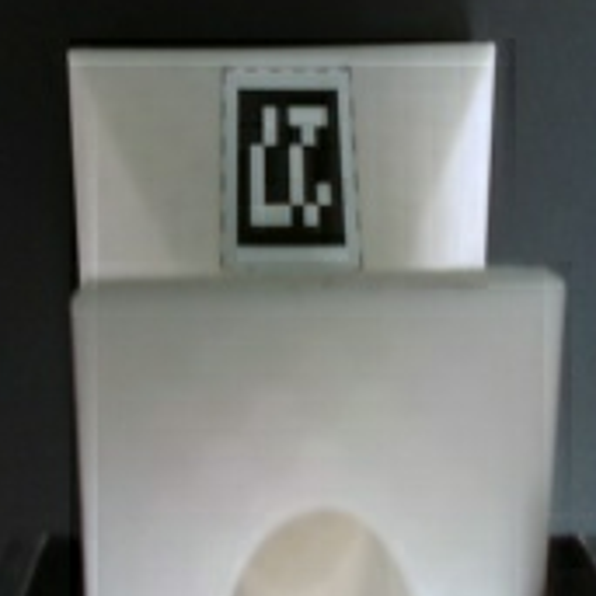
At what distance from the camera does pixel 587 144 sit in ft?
0.426

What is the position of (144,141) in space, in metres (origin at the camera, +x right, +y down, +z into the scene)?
(-0.032, -0.018, 0.112)

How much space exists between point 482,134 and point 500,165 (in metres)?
0.011

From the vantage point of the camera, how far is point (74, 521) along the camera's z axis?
13.1cm

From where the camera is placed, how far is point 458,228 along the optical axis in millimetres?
118

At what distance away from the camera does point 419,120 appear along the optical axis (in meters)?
0.116

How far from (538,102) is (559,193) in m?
0.013

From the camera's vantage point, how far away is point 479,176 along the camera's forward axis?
0.120 metres

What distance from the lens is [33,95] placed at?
4.63 inches

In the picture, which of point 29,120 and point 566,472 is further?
point 566,472

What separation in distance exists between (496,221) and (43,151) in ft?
0.338

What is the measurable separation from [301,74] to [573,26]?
6.3 centimetres

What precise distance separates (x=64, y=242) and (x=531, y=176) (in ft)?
0.351

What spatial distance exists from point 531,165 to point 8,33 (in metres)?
0.117

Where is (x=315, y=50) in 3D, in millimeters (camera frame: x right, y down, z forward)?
(4, -29, 114)

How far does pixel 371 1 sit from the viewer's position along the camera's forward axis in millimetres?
121

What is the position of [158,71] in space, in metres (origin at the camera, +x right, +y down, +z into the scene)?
(-0.029, -0.026, 0.112)

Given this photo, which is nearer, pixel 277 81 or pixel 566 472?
pixel 277 81

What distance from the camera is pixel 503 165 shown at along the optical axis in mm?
129

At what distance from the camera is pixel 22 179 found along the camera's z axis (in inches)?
4.71
